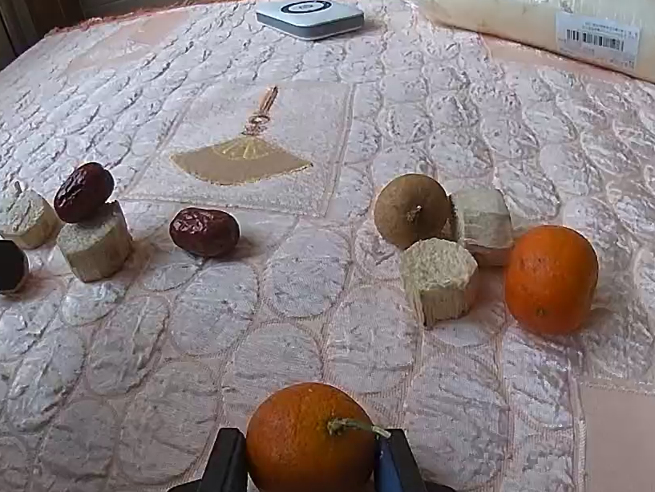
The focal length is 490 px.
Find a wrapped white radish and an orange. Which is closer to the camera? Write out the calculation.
Wrapped white radish: pixel (580, 28), depth ≈ 24.9 cm
Orange: pixel (311, 445), depth ≈ 10.7 cm
Depths: 10.7 < 24.9
Answer: orange
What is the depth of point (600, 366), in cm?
13.7
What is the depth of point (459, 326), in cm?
15.5
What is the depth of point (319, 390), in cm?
11.8
